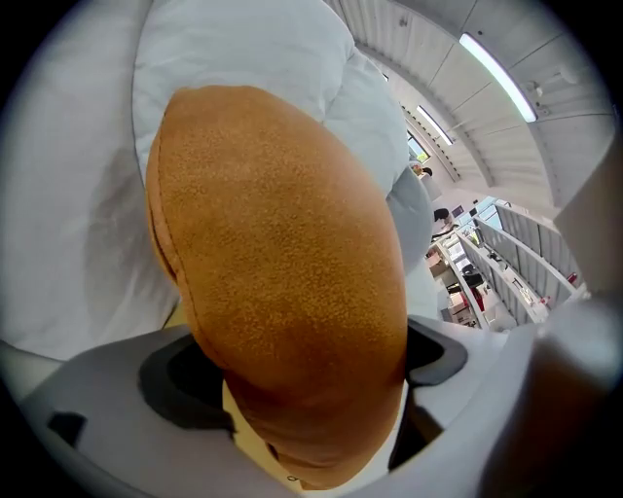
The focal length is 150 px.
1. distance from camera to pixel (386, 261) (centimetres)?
The estimated depth of pixel (386, 261) from the camera is 10.3 cm.
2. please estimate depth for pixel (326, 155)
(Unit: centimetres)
The range from the camera to pixel (326, 155) is 10.3 cm.
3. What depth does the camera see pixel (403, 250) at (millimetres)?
The camera sees pixel (403, 250) at a depth of 285 mm.
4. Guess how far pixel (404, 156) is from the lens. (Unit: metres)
Along the camera's viewing axis, pixel (404, 156) is 0.223 m out.
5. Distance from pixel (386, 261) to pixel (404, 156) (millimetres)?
Straight-line distance, pixel (404, 156) to pixel (386, 261): 249 mm.
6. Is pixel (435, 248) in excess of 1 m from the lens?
Yes
